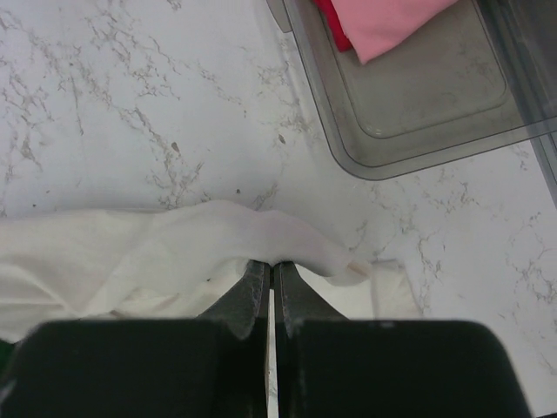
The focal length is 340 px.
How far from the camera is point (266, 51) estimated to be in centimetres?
42.1

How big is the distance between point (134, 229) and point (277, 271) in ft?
1.000

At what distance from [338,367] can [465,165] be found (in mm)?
420

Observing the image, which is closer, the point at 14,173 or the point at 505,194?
the point at 505,194

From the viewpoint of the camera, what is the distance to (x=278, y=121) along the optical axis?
16.03 inches

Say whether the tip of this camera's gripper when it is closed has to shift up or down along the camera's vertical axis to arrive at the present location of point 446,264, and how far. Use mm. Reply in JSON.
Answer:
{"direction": "down", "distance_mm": 39}

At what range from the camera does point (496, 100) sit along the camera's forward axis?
396mm

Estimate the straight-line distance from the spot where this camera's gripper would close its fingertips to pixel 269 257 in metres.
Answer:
0.014

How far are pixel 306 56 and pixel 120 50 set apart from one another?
0.238 m

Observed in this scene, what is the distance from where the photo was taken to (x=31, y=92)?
0.429 m

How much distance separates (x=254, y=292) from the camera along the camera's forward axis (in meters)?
0.096

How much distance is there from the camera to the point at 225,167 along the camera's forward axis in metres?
0.402

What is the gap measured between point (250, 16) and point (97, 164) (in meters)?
0.265

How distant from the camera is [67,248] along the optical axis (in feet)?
1.245

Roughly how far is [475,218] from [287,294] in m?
0.361

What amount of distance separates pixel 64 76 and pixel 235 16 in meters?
0.231

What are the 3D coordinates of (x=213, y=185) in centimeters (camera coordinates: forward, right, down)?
(39.9, -7.4, -2.9)

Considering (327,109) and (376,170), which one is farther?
(327,109)

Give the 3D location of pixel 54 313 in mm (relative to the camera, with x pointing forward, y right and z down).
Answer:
(373, -247, 114)

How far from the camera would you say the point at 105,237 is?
379 mm

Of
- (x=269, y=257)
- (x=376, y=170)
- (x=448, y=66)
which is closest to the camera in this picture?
(x=269, y=257)

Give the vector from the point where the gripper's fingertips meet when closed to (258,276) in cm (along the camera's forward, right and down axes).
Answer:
(-3.9, -0.4, 0.1)

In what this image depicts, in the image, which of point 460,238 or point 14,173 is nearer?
point 460,238

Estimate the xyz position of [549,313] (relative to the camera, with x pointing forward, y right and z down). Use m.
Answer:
(0.362, 0.293, 0.112)

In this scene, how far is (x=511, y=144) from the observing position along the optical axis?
38.9cm

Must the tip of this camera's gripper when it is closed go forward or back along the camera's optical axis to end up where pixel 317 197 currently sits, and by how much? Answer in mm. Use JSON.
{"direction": "forward", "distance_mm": 243}

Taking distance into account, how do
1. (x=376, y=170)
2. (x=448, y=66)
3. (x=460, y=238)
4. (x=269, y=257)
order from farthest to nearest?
(x=448, y=66) → (x=460, y=238) → (x=376, y=170) → (x=269, y=257)
